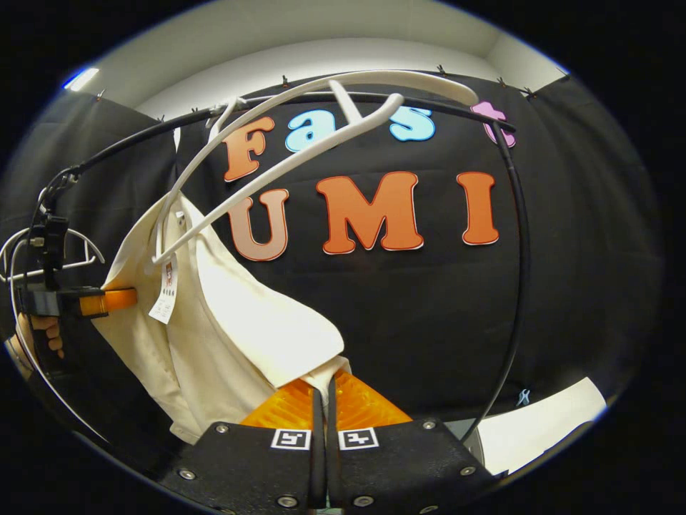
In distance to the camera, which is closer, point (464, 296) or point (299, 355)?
point (299, 355)

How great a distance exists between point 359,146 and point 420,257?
1.782ft

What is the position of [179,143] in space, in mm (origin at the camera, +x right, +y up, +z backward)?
(-1016, 849, -985)

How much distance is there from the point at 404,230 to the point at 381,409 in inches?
30.85

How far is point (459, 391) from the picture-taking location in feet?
2.75

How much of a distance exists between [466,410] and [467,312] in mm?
755

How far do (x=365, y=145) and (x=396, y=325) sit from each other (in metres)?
0.82

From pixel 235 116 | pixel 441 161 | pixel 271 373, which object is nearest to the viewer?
pixel 271 373

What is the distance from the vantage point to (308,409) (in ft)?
0.28

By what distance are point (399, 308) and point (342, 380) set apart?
2.560ft

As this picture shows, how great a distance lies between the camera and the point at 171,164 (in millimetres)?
948

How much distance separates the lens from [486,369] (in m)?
0.80

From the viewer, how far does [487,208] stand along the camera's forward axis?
0.75 metres

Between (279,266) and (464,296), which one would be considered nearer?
(464,296)

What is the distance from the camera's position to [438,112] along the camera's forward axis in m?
0.72

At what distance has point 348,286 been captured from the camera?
87.2cm

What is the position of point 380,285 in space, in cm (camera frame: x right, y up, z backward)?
(14.4, -12.1, -84.8)

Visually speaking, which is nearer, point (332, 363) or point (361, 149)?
point (332, 363)

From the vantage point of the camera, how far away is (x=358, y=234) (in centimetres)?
84.2

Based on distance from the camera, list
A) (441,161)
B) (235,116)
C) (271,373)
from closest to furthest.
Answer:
1. (271,373)
2. (441,161)
3. (235,116)

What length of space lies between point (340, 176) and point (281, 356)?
830 millimetres

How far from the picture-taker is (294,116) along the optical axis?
845 millimetres

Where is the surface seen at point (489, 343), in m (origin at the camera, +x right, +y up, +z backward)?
(0.667, -0.422, -0.784)
